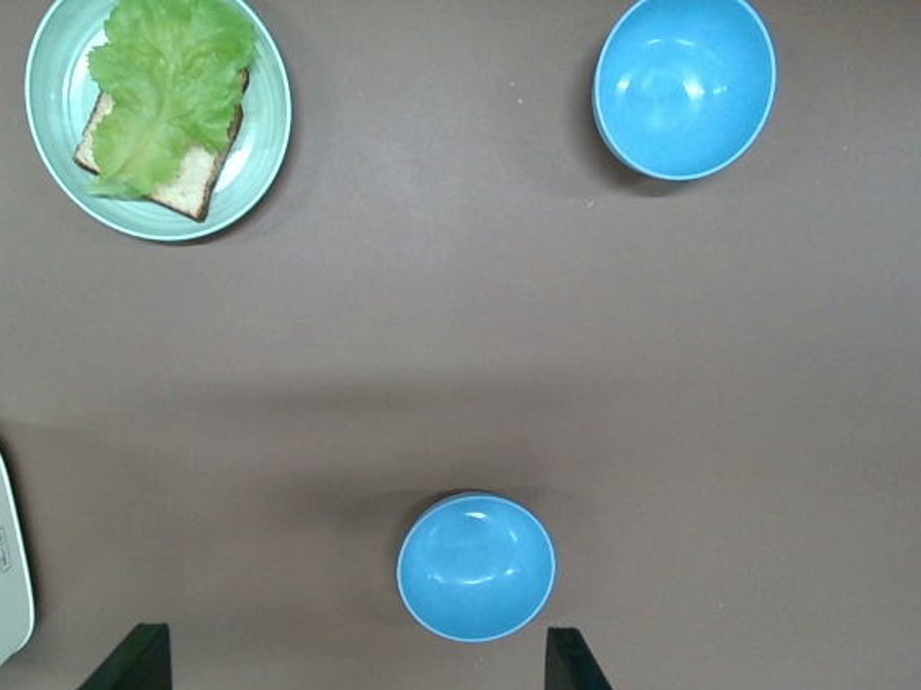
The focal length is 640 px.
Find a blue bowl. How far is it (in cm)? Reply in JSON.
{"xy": [685, 69], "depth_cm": 49.6}
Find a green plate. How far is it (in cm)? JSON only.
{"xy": [59, 86], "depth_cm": 48.1}
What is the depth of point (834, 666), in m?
0.622
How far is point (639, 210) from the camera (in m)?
0.527
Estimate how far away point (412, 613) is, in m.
0.542
